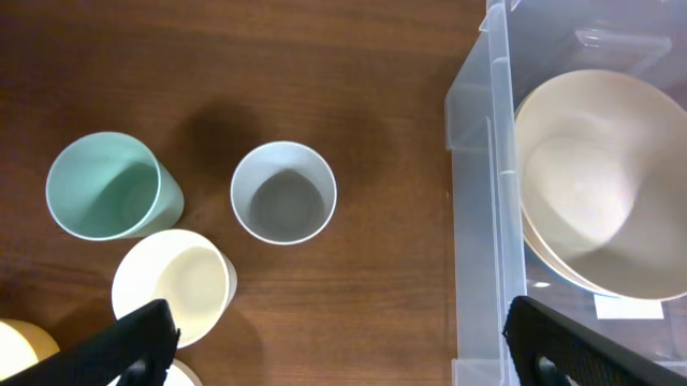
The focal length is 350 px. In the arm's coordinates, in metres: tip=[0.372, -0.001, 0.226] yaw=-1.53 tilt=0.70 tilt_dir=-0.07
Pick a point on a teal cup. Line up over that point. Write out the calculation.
Teal cup: pixel (113, 192)
Where the gripper would land: (318, 290)
Gap right in the image: about -0.185 m
Gap up in the image: about 0.082 m
Image right, in the arm's axes = (cos(yaw), sin(yaw)) = (cos(-1.53), sin(-1.53)) = (0.041, -0.999)
Image up, in the arm's axes = (-sin(yaw), cos(yaw)) = (0.999, 0.041)
Move = gap right * image right + gap up * image up = -0.185 * (0.041, -0.999) + 0.082 * (0.999, 0.041) = (0.074, 0.188) m
New position = tip + move = (0.372, -0.001) + (0.074, 0.188) = (0.446, 0.187) m
Distance to move = sqrt(0.074^2 + 0.188^2) = 0.202 m
Lined up to begin with (within 0.02 m)? 0.202 >= 0.02, so no
